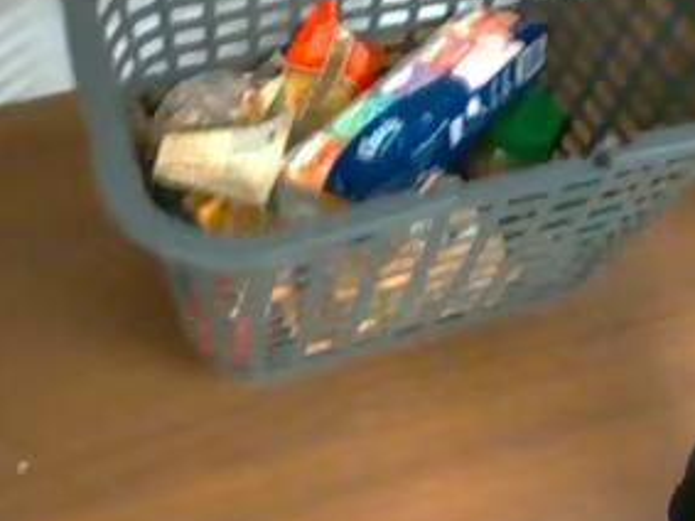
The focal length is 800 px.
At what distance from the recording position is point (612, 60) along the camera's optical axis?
0.64 meters

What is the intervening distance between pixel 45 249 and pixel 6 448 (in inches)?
7.10

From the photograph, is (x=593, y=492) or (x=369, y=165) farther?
(x=593, y=492)

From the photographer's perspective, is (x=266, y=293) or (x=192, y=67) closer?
(x=266, y=293)

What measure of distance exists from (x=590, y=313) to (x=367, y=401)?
217 millimetres

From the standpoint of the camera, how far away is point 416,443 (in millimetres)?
637

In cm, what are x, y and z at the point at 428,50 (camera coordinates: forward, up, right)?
(63.5, 16.8, 6.3)

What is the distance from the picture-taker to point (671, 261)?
29.78 inches

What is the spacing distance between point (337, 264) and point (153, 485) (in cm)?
25.2

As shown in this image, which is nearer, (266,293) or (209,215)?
(266,293)

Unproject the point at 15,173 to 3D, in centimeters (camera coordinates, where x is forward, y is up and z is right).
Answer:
(73.1, 8.3, -31.7)

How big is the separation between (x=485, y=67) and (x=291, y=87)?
0.15 m

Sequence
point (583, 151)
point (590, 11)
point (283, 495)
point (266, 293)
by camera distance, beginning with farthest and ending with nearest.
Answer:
point (583, 151) > point (590, 11) > point (283, 495) > point (266, 293)

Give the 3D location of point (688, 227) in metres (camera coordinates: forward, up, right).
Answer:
(0.780, 0.033, 0.319)

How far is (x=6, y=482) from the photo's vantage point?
583 mm

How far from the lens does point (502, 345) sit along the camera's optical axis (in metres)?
0.69

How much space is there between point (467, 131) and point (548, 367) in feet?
0.69

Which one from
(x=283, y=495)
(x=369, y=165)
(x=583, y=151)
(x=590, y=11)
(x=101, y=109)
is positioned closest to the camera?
(x=101, y=109)

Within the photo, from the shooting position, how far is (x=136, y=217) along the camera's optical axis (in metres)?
0.39

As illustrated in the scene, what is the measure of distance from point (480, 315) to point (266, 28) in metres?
0.30

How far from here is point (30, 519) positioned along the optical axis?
0.57 m

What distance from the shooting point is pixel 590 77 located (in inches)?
25.98

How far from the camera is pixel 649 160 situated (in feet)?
1.48
